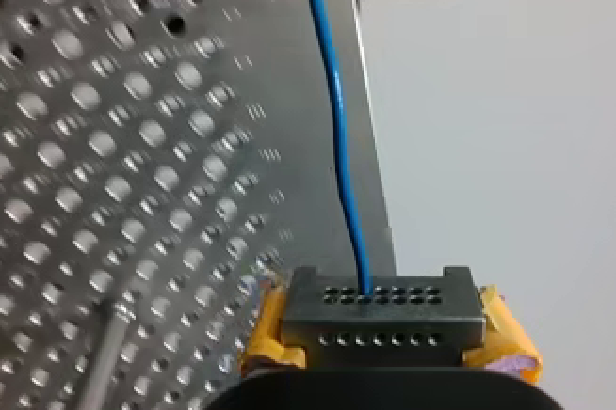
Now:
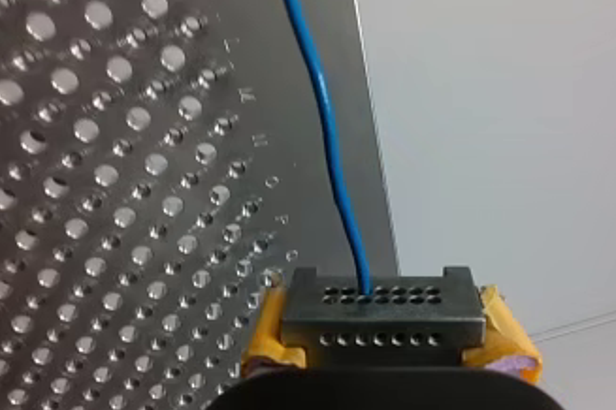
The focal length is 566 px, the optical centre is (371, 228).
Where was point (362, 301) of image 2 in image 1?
on the gripper
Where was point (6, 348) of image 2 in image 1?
out of view
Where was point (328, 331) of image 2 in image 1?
moved
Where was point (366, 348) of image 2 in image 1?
moved
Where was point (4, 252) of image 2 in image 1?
out of view
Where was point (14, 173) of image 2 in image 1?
out of view
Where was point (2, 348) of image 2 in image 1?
out of view
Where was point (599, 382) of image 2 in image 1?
out of view
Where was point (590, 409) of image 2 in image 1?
out of view
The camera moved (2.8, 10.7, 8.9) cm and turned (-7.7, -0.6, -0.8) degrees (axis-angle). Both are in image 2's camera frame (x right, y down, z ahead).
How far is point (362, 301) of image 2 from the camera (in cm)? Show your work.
Same point in image 1: it moves with the camera, so can't triangulate
Estimated depth ≈ 12.1 cm
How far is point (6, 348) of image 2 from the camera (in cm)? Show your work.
Same point in image 1: out of view, so can't triangulate
Estimated depth ≈ 25.9 cm
